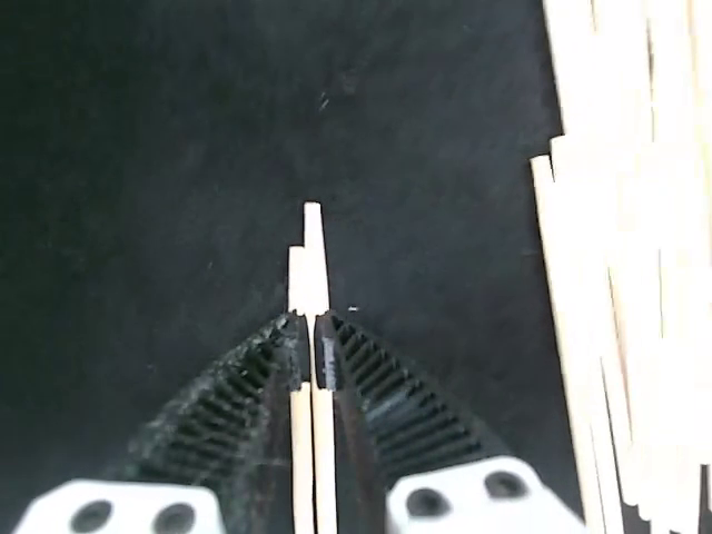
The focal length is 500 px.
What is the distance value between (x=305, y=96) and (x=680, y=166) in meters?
0.109

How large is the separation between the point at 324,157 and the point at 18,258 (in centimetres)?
8.0

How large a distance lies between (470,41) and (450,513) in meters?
0.109

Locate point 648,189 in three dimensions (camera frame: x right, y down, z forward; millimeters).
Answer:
(86, -20, 147)

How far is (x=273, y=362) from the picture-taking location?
4.31 inches

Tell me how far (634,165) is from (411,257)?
0.069 m

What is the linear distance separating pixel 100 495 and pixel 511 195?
0.387 feet

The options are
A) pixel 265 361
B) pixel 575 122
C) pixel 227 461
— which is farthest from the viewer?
pixel 575 122

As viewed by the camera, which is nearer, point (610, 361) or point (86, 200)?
point (86, 200)

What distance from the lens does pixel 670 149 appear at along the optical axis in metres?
0.144

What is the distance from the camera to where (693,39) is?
135 mm

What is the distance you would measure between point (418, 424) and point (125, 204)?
0.289ft

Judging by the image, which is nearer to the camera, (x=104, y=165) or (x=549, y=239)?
(x=104, y=165)

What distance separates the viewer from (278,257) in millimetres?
136

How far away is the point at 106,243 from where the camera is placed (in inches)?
5.03

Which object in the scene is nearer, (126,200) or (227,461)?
(227,461)

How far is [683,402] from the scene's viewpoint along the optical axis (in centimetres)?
16.7

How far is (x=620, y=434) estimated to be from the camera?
0.550 feet

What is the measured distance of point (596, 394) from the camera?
0.534 ft

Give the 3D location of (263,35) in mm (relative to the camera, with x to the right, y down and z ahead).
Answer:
(-21, -54, 121)

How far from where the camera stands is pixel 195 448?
0.285 feet

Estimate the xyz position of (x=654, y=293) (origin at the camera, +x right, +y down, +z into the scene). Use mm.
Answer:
(94, 10, 156)

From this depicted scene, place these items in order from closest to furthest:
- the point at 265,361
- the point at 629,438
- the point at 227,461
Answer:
the point at 227,461
the point at 265,361
the point at 629,438
